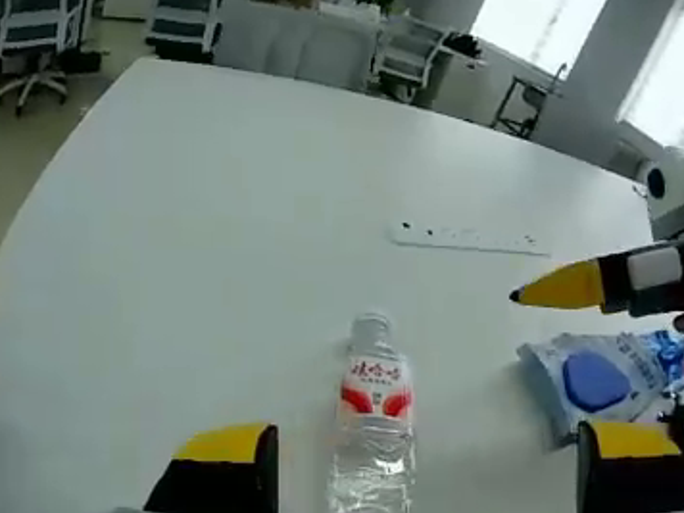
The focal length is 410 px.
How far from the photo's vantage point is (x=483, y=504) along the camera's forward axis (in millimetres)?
246

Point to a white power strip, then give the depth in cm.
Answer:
(471, 239), 54.7 cm

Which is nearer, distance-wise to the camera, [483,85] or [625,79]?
[625,79]

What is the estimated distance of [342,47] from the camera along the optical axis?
40.38 inches

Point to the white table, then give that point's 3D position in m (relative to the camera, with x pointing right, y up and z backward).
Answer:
[187,235], at (-0.160, 0.021, -0.394)

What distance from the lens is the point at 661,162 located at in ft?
0.695

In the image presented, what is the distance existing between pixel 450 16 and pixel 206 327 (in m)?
5.251

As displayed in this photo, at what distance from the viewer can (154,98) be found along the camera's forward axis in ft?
2.050

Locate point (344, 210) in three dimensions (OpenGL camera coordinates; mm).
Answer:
(3, 58, -511)

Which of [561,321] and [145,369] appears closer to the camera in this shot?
[145,369]

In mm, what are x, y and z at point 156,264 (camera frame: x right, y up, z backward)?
(-175, -8, -350)

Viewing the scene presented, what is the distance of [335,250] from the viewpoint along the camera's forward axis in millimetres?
444

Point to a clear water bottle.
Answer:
(373, 425)

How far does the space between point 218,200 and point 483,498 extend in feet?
1.312

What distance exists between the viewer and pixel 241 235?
0.417 meters

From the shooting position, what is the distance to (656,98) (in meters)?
2.044

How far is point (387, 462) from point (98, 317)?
0.806 ft

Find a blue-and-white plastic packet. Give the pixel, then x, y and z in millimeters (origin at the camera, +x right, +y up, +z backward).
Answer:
(600, 375), at (280, -137, -368)

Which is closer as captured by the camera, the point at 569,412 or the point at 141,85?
the point at 569,412

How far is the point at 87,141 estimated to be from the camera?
18.43 inches

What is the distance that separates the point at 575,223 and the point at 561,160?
53.3 centimetres
